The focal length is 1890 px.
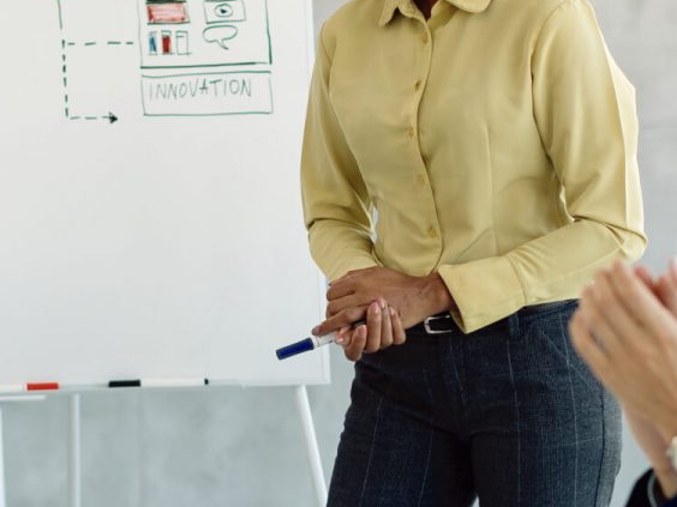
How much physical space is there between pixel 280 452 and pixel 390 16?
2369 millimetres

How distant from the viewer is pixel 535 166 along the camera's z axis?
2.90 metres

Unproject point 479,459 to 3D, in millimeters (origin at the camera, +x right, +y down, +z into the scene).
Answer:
(211, 309, 2824)

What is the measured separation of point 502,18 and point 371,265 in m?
0.44

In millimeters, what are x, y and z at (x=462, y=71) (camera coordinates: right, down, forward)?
(191, -280, 2903)

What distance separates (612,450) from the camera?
9.40ft

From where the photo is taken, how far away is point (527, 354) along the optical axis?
2802 millimetres

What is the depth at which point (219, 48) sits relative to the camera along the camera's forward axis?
3.77m

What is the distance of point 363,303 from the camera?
2.86m

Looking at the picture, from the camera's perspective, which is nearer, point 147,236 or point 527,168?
point 527,168

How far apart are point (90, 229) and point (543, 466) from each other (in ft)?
4.27

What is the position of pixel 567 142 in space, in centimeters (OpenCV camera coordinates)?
(35, -17, 287)

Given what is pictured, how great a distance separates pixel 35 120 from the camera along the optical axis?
373cm

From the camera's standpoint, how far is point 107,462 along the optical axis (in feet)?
16.9

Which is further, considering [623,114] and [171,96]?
[171,96]

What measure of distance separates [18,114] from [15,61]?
0.10 m

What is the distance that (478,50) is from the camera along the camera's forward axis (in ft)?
9.55

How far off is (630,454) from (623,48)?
3.66ft

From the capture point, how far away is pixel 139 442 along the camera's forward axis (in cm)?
514

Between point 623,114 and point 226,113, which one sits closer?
point 623,114

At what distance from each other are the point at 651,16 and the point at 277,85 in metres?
1.72
